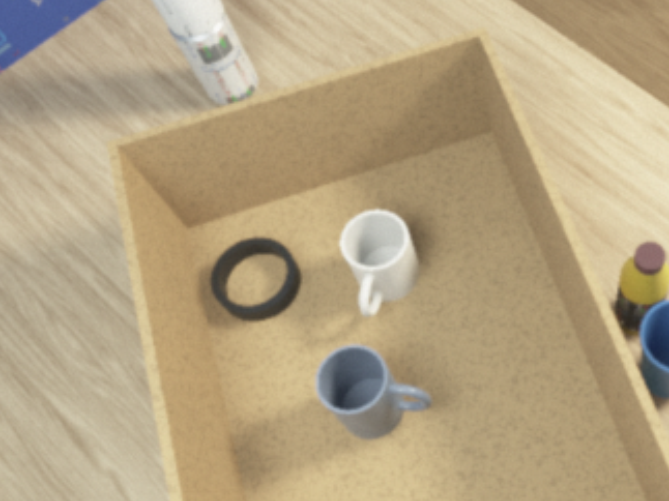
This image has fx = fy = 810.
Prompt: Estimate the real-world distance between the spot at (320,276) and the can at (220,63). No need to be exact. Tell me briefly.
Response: The distance from the spot at (320,276) to the can at (220,63) is 11 inches.

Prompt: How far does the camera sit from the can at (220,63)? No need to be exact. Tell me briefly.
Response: The z-distance from the camera to the can at (220,63) is 41 inches.

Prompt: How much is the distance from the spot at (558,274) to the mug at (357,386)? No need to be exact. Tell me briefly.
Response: Straight-line distance, the spot at (558,274) to the mug at (357,386): 10 inches.

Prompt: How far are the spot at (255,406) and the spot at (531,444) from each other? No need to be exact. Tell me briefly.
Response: The 3D distance between the spot at (255,406) and the spot at (531,444) comes to 12 inches.

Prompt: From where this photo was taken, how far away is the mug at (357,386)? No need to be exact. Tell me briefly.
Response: The mug at (357,386) has a depth from the camera of 34 inches.

